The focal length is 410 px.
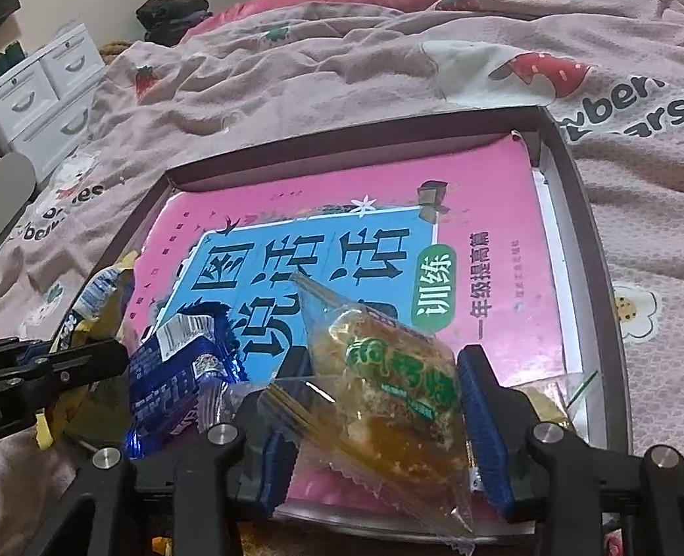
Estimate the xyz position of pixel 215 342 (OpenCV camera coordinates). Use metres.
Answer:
(-0.058, 0.029, 0.176)

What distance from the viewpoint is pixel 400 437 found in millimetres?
93

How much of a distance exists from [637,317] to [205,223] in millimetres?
281

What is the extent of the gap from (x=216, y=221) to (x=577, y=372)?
253mm

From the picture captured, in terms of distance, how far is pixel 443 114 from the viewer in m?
0.23

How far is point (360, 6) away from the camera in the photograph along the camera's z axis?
0.50 meters

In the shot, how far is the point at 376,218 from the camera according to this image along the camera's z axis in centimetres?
23.1

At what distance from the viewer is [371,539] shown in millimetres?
122

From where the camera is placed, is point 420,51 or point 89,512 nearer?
point 89,512

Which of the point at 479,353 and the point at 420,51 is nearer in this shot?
the point at 479,353

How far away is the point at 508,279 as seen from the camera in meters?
0.17

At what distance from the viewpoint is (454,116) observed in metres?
0.23

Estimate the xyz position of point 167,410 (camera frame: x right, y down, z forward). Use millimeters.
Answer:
(-78, 59, 160)

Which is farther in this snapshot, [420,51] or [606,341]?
[420,51]

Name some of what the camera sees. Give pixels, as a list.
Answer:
- clear packet (386,383)

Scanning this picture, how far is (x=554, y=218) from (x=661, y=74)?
0.19 metres

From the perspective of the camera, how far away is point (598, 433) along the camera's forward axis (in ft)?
0.35

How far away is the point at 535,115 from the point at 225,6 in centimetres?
295.3
